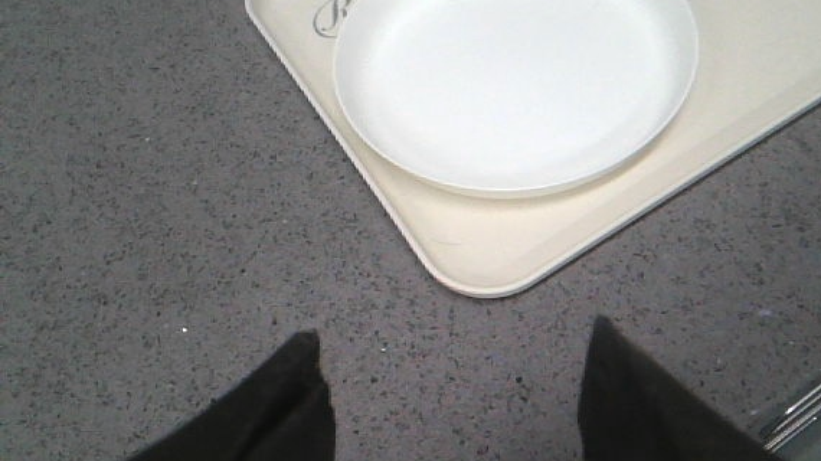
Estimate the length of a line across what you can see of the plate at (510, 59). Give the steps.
Real size ~ 18.2 cm
Edges: (334, 61), (696, 61)
Size in pixels = 696 - 334 = 362 px
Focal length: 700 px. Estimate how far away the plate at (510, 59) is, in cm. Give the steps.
Distance from the camera = focal length * real size / size in pixels = 700 * 18.2 / 362 = 35.2 cm
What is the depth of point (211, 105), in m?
0.389
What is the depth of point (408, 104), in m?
0.368
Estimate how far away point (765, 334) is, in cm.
28.5
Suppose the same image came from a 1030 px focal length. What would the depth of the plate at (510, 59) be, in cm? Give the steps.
Distance from the camera = focal length * real size / size in pixels = 1030 * 18.2 / 362 = 51.8 cm
